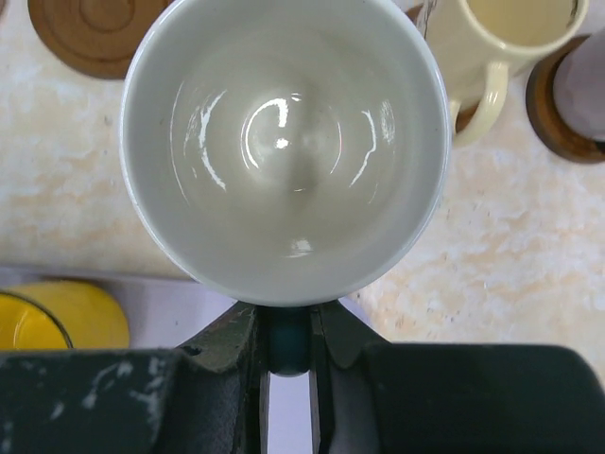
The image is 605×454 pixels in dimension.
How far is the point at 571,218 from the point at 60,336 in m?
0.379

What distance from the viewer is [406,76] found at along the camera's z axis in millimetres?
101

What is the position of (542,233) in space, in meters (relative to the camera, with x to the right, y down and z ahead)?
(0.201, 0.003, 0.308)

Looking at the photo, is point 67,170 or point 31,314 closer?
point 31,314

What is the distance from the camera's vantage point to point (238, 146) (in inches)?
5.06

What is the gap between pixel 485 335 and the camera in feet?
0.980

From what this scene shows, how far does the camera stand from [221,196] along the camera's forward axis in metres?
0.121

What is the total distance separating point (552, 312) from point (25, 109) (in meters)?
0.447

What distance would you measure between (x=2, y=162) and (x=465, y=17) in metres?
0.326

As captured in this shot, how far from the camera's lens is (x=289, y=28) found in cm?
10.4

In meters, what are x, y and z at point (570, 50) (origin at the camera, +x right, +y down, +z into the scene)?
(0.224, -0.150, 0.306)

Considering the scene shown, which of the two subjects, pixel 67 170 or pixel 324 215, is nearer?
pixel 324 215

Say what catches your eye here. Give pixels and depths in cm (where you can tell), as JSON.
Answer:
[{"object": "brown coaster", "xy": [90, 33], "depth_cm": 27.4}, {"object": "cream mug", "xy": [510, 43]}]

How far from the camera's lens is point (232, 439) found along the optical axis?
55 mm

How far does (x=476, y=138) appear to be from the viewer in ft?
0.772

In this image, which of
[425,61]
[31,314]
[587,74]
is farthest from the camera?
[587,74]

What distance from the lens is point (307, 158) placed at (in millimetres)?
133

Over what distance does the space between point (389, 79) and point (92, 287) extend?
243 millimetres
